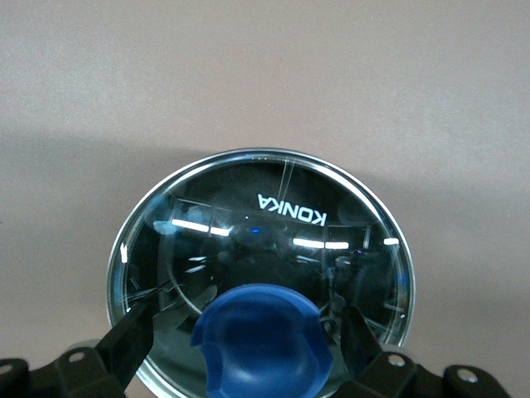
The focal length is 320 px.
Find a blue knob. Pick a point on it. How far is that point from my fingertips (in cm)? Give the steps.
Where the fingertips would meet: at (247, 324), depth: about 16.4 cm
Blue knob: at (262, 340), depth: about 13.5 cm
Ahead = object depth - fingertip depth = 13.5 - 16.4 = -2.9 cm
Right of the fingertips: about 0.8 cm
Down from the fingertips: about -0.4 cm
Distance = sqrt(ahead^2 + right^2 + down^2) = sqrt((-2.9)^2 + 0.8^2 + (-0.4)^2) = 3.0 cm
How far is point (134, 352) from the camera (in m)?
0.130
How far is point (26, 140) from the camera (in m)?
0.245
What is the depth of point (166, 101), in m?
0.241
